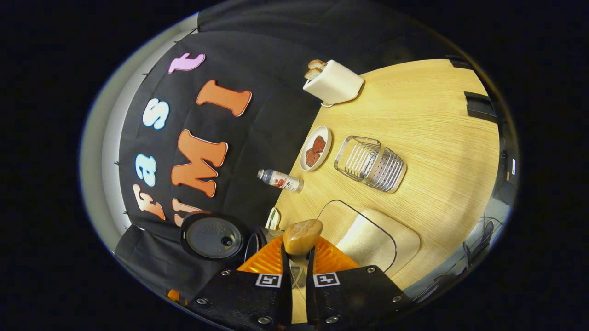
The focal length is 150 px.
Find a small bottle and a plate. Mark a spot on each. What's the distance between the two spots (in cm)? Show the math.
Small bottle: pixel (274, 178), depth ≈ 56.3 cm
Plate: pixel (322, 131), depth ≈ 59.2 cm
Difference across the image ≈ 29.0 cm
Depth difference = 59.2 - 56.3 = 2.9 cm
Straight-line distance = √(difference across the image² + depth difference²) = √(29.0² + 2.9²) = 29.1 cm
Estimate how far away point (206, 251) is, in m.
0.370
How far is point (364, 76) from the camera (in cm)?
41.6
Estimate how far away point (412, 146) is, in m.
0.214
